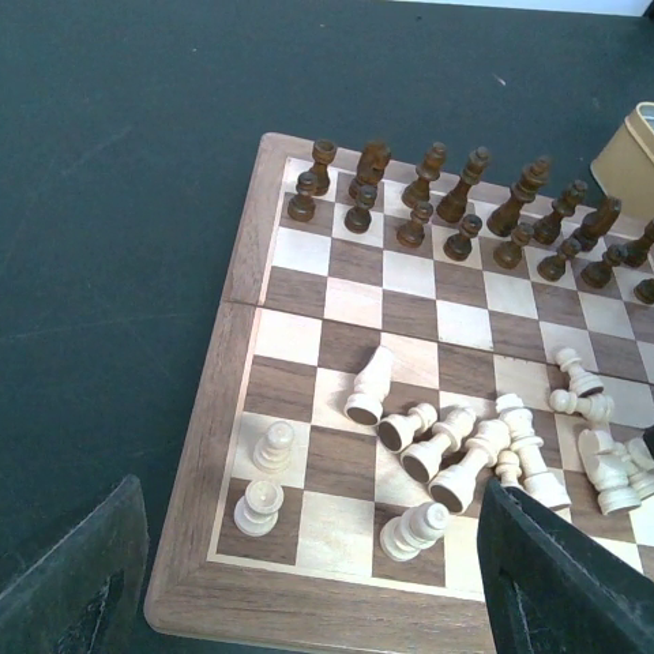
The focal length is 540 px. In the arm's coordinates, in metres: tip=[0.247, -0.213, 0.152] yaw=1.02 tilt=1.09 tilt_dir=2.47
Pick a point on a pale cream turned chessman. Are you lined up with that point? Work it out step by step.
Pale cream turned chessman: pixel (423, 457)
Going straight down, the gripper lands at: (239, 616)
Offset right in the picture ~ 0.069 m
Offset up in the picture ~ 0.061 m
Picture right, in the arm's axes = (cos(yaw), sin(yaw)) = (cos(1.02), sin(1.02)) = (0.523, 0.852)
Picture up, in the arm's axes = (-sin(yaw), cos(yaw)) = (-0.852, 0.523)
Move = offset right * picture right + offset up * picture up = 0.069 * (0.523, 0.852) + 0.061 * (-0.852, 0.523) = (-0.016, 0.091) m
Target = tip + move = (0.247, -0.213) + (-0.016, 0.091) = (0.231, -0.122) m
Distance to move = sqrt((-0.016)**2 + 0.091**2) = 0.092 m
Lined up (within 0.02 m)? 0.092 >= 0.02, so no
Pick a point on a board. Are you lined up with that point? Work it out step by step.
Board: pixel (319, 293)
Going straight down, the gripper lands at: (239, 616)
Offset right in the picture ~ 0.027 m
Offset up in the picture ~ 0.151 m
Picture right, in the arm's axes = (cos(yaw), sin(yaw)) = (cos(1.02), sin(1.02)) = (0.523, 0.852)
Picture up, in the arm's axes = (-sin(yaw), cos(yaw)) = (-0.852, 0.523)
Move = offset right * picture right + offset up * picture up = 0.027 * (0.523, 0.852) + 0.151 * (-0.852, 0.523) = (-0.115, 0.102) m
Target = tip + move = (0.247, -0.213) + (-0.115, 0.102) = (0.132, -0.111) m
Distance to move = sqrt((-0.115)**2 + 0.102**2) = 0.154 m
Lined up (within 0.02 m)? 0.154 >= 0.02, so no
